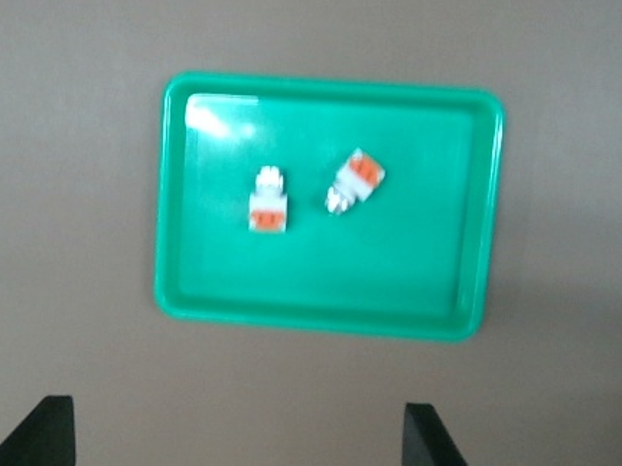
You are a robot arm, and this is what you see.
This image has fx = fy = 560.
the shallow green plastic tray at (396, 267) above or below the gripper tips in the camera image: above
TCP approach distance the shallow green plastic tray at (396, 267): 42.5 cm
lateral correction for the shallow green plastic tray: right: 13.8 cm
